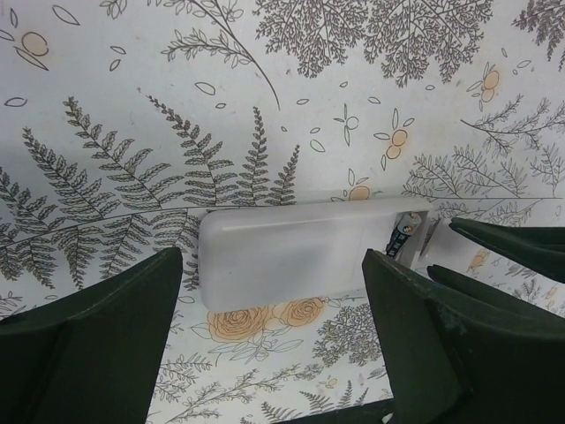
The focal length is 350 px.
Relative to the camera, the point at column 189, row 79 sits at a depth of 5 in.
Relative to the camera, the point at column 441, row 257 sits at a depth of 10 in.
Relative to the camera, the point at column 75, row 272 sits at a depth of 6 in.
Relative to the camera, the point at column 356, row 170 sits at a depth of 7 in.
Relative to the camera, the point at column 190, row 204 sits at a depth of 6 in.
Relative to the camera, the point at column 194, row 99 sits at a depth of 6 in.
